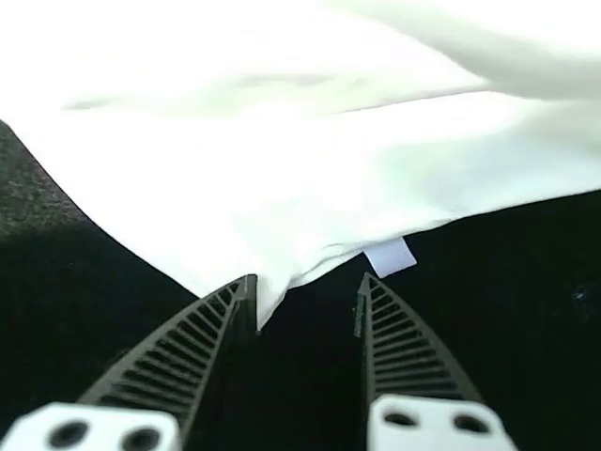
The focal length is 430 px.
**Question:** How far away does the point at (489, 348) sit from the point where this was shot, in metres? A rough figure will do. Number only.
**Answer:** 0.17

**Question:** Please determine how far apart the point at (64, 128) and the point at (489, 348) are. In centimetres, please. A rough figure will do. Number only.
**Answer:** 17

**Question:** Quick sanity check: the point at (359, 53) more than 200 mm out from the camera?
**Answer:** no

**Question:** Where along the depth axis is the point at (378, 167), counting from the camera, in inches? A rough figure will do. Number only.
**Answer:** 6

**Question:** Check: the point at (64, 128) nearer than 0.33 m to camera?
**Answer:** yes

